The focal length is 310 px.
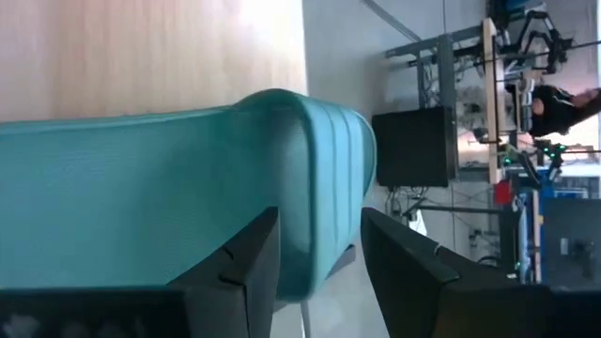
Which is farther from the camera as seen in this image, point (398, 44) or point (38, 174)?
point (398, 44)

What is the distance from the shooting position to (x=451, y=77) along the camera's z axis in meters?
2.408

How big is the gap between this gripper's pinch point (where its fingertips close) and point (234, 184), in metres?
0.057

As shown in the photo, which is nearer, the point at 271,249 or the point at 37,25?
the point at 271,249

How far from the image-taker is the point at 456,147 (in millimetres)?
2297

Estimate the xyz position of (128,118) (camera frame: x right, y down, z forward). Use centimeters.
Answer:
(-7.2, -2.0, 12.8)

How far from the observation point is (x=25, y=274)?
0.341ft

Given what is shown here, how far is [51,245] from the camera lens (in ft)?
0.354

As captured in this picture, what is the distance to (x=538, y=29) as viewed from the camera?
7.977ft

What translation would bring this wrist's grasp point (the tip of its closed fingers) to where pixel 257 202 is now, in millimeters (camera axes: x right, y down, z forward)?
(-30, -1, 38)

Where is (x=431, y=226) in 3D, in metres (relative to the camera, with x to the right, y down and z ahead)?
(1.257, 0.575, 2.893)

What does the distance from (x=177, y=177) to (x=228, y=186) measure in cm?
2.3

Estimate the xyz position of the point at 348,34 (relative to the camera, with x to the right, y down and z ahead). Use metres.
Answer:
(0.362, -0.956, 2.214)

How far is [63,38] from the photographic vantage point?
118mm

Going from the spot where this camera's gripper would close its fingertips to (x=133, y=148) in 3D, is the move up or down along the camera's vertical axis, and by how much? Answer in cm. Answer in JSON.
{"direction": "up", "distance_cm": 2.6}

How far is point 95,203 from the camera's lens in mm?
117

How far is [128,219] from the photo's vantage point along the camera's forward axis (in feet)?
0.409

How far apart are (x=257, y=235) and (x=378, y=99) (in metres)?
2.645

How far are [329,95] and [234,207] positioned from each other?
194.0cm

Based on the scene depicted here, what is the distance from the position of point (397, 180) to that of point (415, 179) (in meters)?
0.136

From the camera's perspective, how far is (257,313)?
0.066 m

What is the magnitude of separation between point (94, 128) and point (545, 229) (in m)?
2.922

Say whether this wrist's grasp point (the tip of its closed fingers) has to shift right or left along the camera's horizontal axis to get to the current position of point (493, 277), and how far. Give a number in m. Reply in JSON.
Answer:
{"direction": "right", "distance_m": 0.030}

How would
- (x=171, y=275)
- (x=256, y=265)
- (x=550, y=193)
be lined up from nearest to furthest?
(x=256, y=265)
(x=171, y=275)
(x=550, y=193)

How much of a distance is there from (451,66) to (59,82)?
276.0 cm

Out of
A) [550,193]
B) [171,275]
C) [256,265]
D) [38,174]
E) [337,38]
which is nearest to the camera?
[256,265]

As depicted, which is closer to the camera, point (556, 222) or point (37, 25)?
point (37, 25)
